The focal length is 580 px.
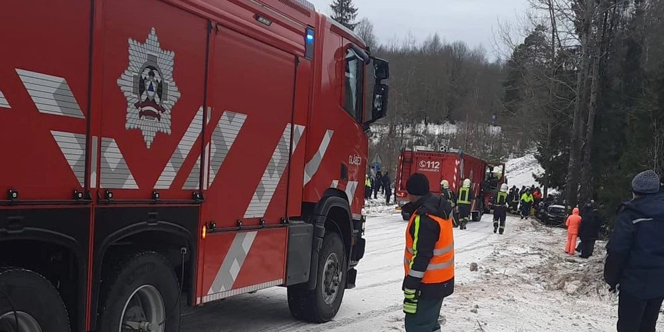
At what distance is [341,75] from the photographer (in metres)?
7.15

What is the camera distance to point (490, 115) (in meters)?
72.8

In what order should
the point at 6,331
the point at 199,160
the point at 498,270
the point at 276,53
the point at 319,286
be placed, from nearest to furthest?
the point at 6,331 → the point at 199,160 → the point at 276,53 → the point at 319,286 → the point at 498,270

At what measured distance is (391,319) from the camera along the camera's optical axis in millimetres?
7246

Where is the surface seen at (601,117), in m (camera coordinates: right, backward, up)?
(14.31, -30.75, 2.59)

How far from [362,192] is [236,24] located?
3.59 meters

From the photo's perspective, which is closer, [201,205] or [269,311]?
[201,205]

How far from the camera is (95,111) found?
3689 mm

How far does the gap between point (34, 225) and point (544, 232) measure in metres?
21.9

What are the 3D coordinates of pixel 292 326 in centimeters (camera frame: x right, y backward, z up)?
(-46, -672, -186)

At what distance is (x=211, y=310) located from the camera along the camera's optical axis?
23.5ft

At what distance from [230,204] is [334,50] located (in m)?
2.64

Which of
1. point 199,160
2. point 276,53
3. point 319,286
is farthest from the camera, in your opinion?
point 319,286

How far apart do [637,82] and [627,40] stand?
2196 millimetres

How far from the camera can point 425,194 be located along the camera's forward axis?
4.70m

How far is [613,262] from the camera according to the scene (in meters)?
5.07

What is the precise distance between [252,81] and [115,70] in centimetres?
175

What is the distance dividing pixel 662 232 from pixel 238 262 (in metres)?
3.73

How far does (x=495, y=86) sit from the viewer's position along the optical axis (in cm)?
7400

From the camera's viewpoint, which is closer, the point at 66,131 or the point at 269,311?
the point at 66,131

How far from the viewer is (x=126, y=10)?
12.8 feet

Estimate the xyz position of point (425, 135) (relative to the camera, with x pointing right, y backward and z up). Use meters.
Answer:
(9.74, -60.00, 3.20)

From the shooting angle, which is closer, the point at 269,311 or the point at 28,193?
the point at 28,193
